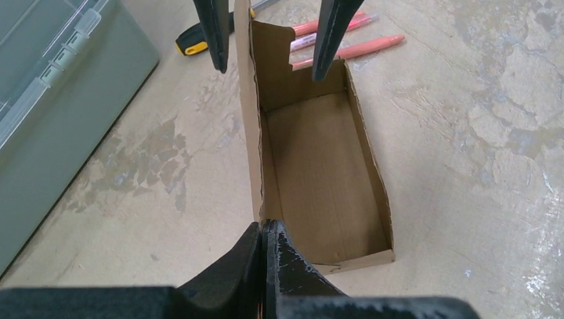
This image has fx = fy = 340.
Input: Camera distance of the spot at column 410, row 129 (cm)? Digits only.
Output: 31.4
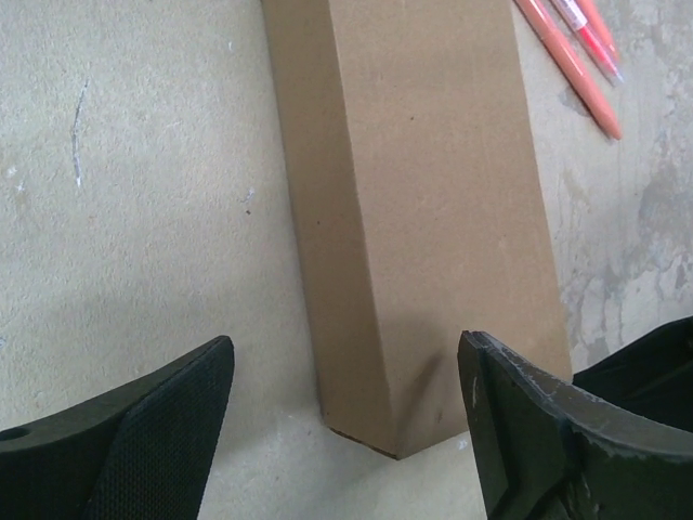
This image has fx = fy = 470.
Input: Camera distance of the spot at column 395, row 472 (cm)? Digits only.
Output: 20.2
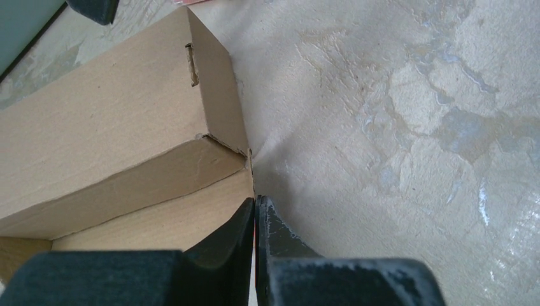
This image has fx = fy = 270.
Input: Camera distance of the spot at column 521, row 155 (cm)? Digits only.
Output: 13.0
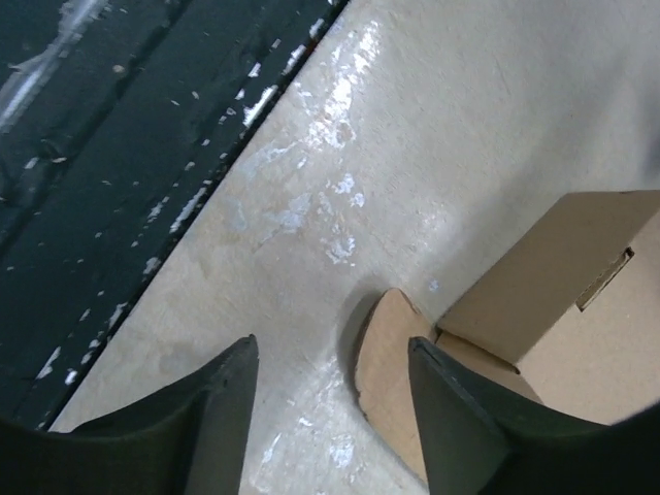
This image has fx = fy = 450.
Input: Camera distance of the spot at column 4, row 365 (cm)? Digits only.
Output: 14.9
